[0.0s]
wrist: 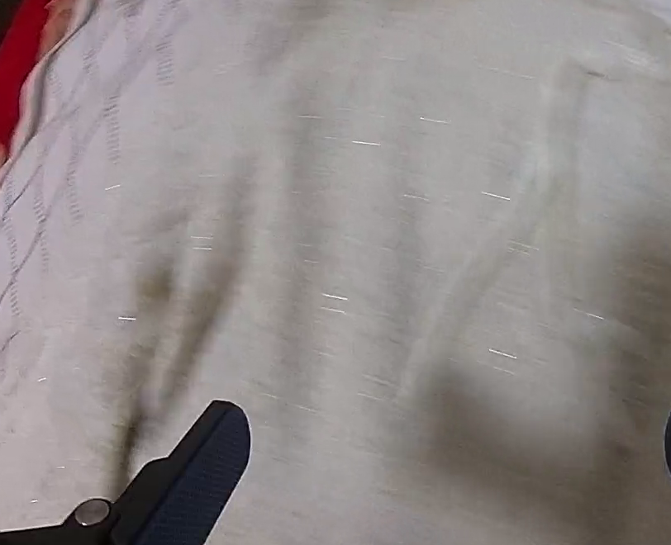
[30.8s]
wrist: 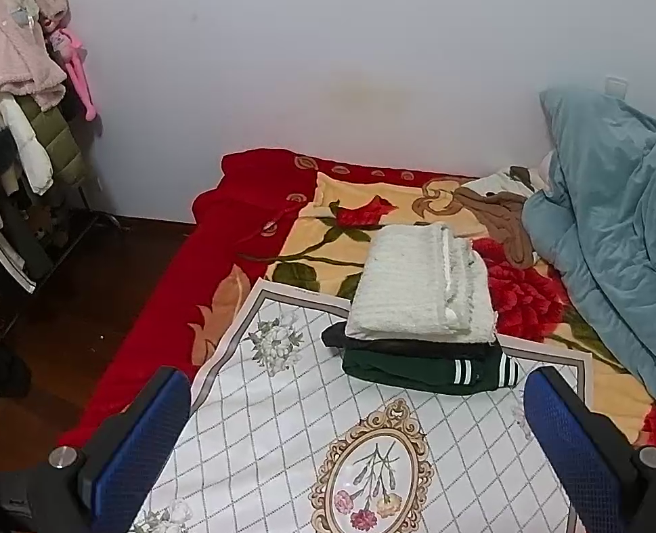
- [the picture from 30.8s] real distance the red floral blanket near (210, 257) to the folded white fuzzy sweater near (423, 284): 610 mm
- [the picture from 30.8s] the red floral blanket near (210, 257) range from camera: 1110 mm
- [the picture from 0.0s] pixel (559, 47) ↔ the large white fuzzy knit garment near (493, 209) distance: 85 mm
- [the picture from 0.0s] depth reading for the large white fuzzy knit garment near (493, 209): 190 mm
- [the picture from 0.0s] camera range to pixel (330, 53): 253 mm
